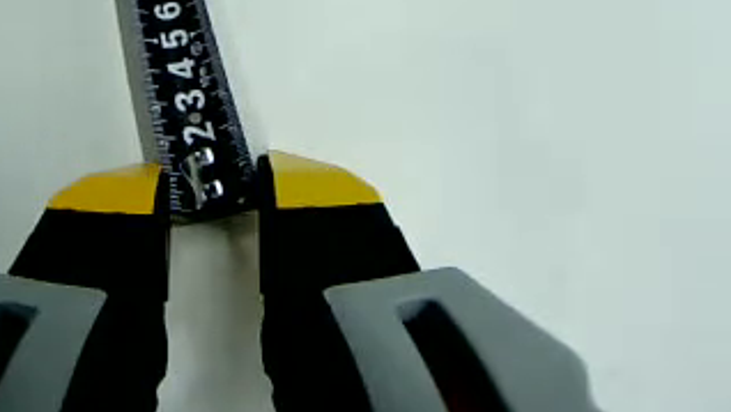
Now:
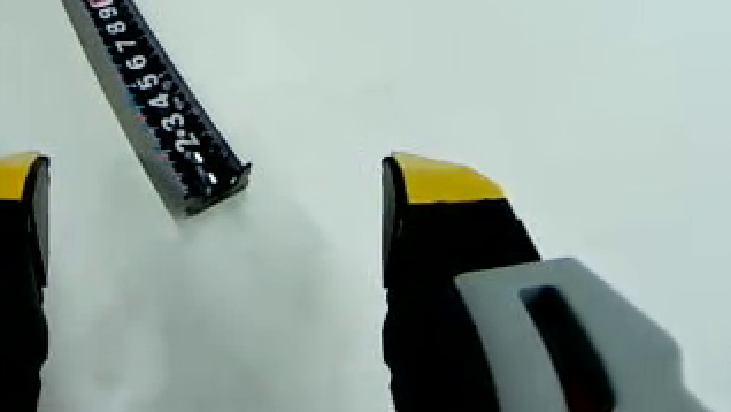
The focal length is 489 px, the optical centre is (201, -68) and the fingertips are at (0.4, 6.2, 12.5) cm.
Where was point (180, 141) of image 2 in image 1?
[191, 128]
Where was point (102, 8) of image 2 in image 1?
out of view
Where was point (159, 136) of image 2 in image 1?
[166, 117]
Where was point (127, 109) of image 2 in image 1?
[139, 65]
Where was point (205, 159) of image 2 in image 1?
[216, 161]
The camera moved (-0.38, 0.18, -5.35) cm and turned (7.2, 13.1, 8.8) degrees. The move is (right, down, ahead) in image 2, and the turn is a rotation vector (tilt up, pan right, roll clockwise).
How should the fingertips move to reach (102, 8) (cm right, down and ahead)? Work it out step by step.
In image 1: out of view, so can't triangulate
Estimated depth ~ 20.4 cm
Right of the camera = (x - centre x) * depth / focal length = (102 - 201) * 20.4 / 489 = -4.1 cm
Down from the camera = (y - centre y) * depth / focal length = (8 - (-68)) * 20.4 / 489 = 3.2 cm
From the fingertips = (right, down, depth) - fingertips = (-4.1, 3.2, 20.4) - (0.4, 6.2, 12.5) = (-4.5, -3.0, 7.9) cm
Would the fingertips close on that exact spot? no
